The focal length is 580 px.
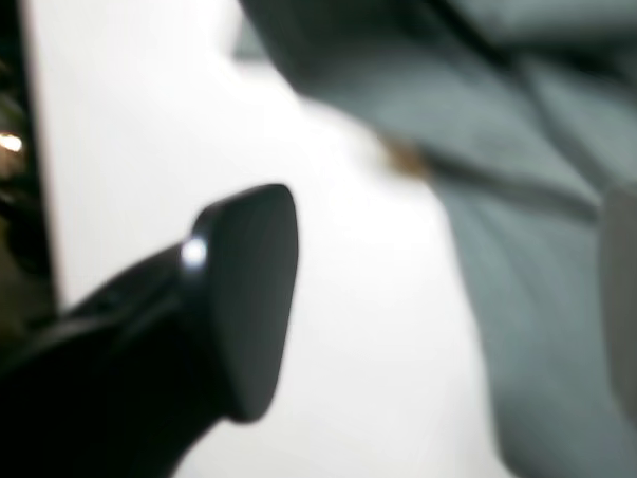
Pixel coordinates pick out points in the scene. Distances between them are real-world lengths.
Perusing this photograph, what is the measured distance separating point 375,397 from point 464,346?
0.053m

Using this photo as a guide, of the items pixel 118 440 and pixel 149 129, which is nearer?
pixel 118 440

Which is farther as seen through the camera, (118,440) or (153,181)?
(153,181)

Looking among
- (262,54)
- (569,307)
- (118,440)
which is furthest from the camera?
(262,54)

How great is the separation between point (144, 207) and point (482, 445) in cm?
23.2

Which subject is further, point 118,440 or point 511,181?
point 511,181

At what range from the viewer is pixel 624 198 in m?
0.081

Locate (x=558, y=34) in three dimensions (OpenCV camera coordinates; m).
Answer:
(0.081, -0.071, 0.186)

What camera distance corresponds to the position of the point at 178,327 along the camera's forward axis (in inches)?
3.19

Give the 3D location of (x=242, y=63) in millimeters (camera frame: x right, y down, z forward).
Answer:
(-35, -85, 299)

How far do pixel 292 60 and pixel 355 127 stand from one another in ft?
0.140

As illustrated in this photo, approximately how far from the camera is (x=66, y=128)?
15.88 inches

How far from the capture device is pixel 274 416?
29.9cm

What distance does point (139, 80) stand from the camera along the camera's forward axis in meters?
0.352

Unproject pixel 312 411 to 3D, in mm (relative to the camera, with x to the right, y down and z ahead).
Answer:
(-2, 83, 281)

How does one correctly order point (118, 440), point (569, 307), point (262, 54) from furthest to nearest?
point (262, 54) → point (569, 307) → point (118, 440)

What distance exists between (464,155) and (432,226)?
34 mm

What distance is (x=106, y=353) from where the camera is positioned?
7.3cm

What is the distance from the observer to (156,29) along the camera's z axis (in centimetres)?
34.1

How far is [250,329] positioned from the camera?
0.091 m

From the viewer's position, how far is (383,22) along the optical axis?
22.6cm

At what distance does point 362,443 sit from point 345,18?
0.181 m

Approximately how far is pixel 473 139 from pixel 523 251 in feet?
0.151
